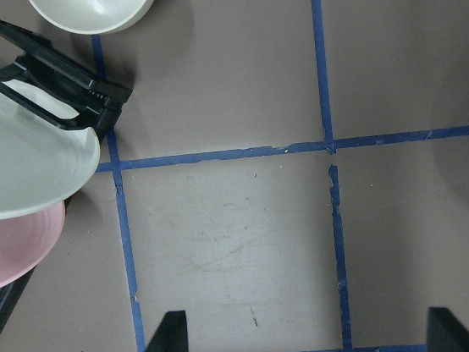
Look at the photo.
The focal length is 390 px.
In this image, is the plate seen at (47, 162) less than 80cm from the tips of the fingers? (Y/N) -> Y
